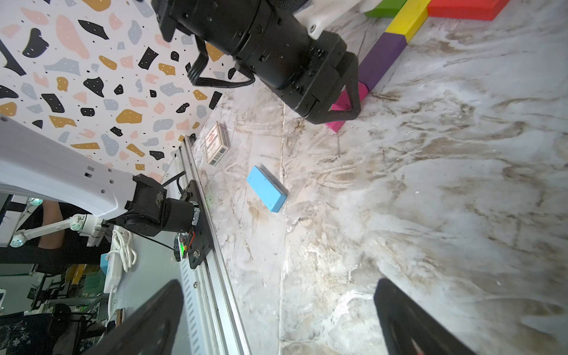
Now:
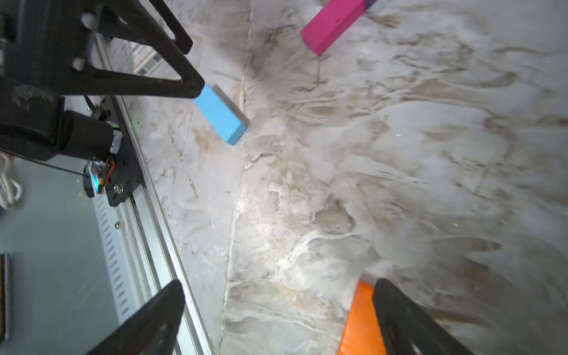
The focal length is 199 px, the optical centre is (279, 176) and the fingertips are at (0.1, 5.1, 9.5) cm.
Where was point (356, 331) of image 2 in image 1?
out of view
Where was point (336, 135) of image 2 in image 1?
[360, 196]
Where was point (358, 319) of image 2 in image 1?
out of view
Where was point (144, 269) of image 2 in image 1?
[213, 326]
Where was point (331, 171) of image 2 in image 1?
[360, 230]
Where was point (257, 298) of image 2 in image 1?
out of view
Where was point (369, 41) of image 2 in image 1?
[377, 114]
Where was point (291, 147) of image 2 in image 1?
[323, 211]
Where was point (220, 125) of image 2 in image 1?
[265, 196]
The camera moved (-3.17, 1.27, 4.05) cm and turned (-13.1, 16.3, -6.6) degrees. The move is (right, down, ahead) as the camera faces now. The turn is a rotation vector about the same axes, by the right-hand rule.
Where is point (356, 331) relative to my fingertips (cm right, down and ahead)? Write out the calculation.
In image 1: out of view, so can't triangulate
Depth: about 14.9 cm
Right of the camera: about 5.8 cm
Down from the camera: about 10.9 cm
From the fingertips = (right, down, depth) - fingertips = (5.8, 10.9, 14.9) - (0.1, 5.1, 9.5) = (5.7, 5.8, 5.4) cm
Between the fingers? no
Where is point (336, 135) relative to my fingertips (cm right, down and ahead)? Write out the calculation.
In image 1: (360, 196)
Lens distortion: small
Without the rotation = (360, 196) rotated by (13.1, -16.3, 6.6) degrees = (299, 156)
Disparity in x = 299 - 336 = -37 px
Pixels from centre = 299 - 279 = 20 px
Depth = (focal length * move right - pixels from centre * move ahead) / disparity = (199 * (-3.17) - 20 * 4.05) / (-37) = (-630.83 - 81) / (-37) = -711.83 / (-37) = 19.2 cm
Right of the camera: about 5.5 cm
Down from the camera: about -3.7 cm
From the fingertips = (right, down, depth) - fingertips = (5.5, -3.7, 19.2) - (0.1, 5.1, 9.5) = (5.4, -8.8, 9.7) cm
Between the fingers? no
